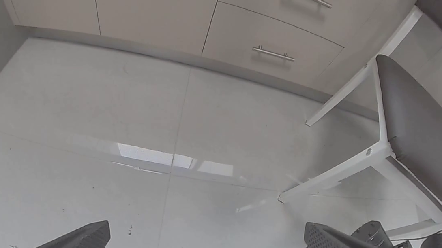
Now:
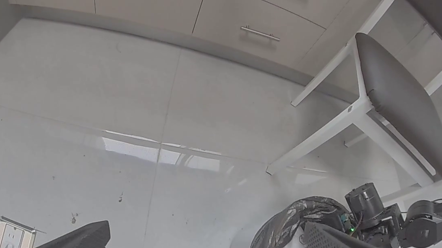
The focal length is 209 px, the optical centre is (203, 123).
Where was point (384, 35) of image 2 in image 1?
[405, 54]
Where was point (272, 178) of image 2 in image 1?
[284, 206]
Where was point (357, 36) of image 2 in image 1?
[378, 58]
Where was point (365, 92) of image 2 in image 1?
[387, 136]
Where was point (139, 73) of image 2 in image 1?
[148, 96]
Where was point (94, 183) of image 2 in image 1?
[103, 215]
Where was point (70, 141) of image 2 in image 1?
[79, 171]
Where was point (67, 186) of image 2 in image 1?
[77, 217]
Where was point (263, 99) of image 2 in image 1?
[277, 120]
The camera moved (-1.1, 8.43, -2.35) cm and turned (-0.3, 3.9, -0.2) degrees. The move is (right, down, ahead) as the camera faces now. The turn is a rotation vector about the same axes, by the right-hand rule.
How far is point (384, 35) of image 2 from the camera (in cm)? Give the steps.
In image 1: (405, 54)
Lens distortion: too large to triangulate
Estimated depth ≈ 62.1 cm
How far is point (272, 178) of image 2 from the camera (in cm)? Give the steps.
In image 1: (284, 206)
Lens distortion: too large to triangulate
Estimated depth ≈ 67.5 cm
